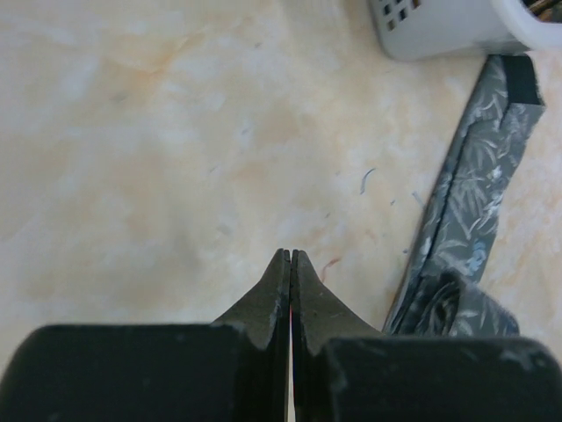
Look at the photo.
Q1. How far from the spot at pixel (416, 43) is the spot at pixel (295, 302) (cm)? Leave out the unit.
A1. 21.4

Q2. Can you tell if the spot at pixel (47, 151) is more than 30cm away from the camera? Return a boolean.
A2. false

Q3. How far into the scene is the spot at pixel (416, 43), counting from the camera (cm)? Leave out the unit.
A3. 24.3

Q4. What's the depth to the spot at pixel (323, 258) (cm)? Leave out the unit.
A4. 23.1

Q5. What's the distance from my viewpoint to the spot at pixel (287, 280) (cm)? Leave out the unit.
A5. 11.5

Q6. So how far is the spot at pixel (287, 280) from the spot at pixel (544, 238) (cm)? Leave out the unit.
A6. 34.2

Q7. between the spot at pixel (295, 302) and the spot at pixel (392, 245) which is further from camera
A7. spot at pixel (392, 245)

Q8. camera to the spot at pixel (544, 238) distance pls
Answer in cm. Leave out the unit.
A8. 35.0

